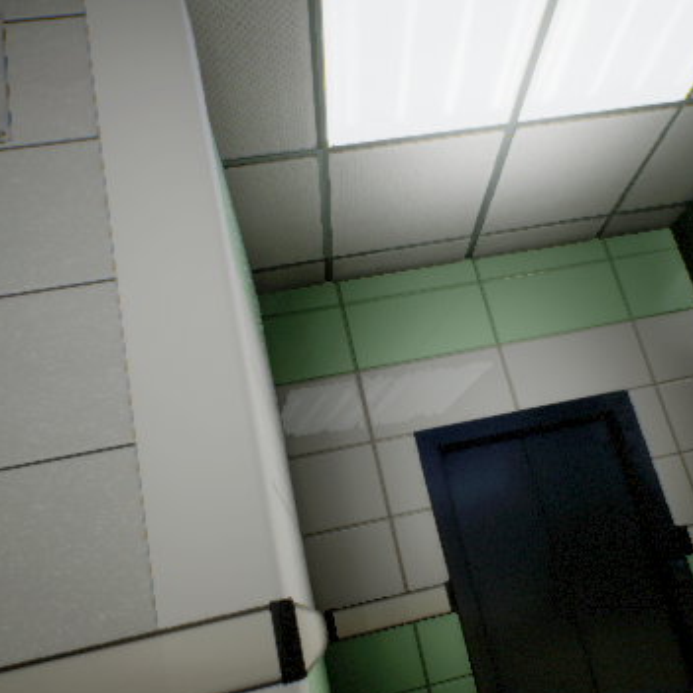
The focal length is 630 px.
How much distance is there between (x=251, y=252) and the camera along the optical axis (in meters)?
4.00

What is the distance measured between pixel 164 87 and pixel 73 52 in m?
0.33

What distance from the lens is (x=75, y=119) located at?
82.2 inches

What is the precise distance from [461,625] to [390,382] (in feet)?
5.24

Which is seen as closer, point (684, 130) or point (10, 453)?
point (10, 453)

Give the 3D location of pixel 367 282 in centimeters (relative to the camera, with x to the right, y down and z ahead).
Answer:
(16, -42, 450)

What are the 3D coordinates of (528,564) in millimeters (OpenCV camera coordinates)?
(1167, 1398, 3790)

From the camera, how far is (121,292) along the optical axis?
1817mm

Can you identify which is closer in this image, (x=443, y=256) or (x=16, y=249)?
(x=16, y=249)

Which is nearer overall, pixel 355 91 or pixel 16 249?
pixel 16 249

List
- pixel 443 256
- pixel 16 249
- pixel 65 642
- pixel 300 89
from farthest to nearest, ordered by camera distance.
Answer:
pixel 443 256
pixel 300 89
pixel 16 249
pixel 65 642

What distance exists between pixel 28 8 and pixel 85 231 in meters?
0.86

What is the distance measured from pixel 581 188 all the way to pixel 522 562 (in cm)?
240

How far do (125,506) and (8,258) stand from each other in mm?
797

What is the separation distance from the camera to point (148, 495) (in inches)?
62.3

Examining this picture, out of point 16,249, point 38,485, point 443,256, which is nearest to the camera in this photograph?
point 38,485

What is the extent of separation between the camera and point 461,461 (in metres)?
4.07

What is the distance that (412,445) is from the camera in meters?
4.01

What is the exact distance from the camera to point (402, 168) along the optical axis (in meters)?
3.54

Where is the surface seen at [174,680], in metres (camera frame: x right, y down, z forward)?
(-0.39, 0.76, 1.39)

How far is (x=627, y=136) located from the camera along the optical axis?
364 centimetres

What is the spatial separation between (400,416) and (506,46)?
2.17 m

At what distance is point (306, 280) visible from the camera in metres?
4.41
